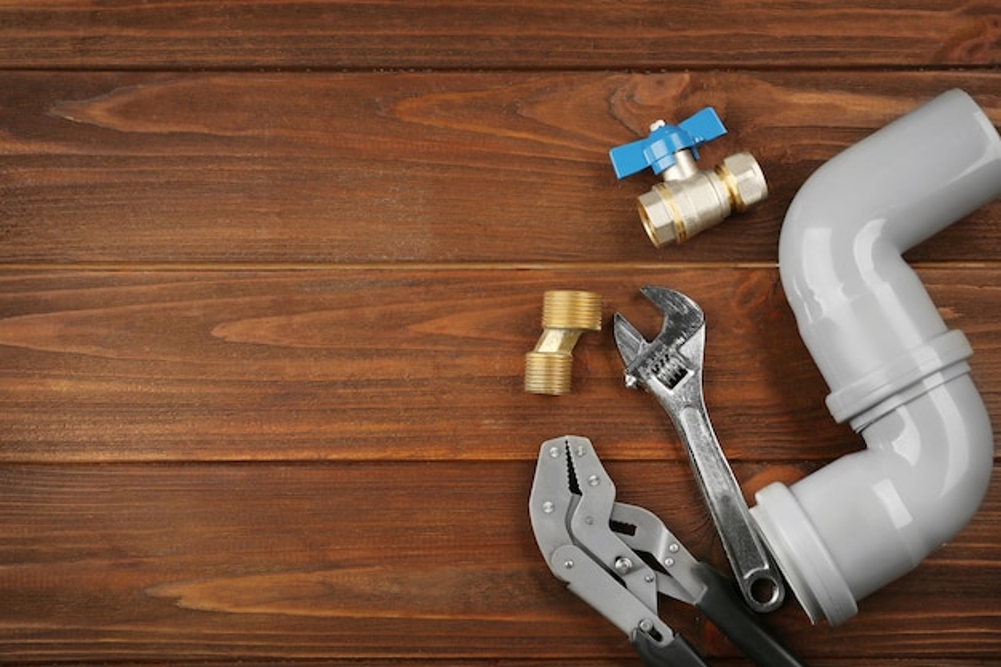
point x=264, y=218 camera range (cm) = 80
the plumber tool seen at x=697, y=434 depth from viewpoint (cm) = 77
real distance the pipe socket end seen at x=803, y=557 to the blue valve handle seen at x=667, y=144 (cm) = 19
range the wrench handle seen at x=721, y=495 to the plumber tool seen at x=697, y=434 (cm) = 3
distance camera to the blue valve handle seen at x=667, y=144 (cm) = 77
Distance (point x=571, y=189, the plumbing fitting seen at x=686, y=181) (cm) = 6
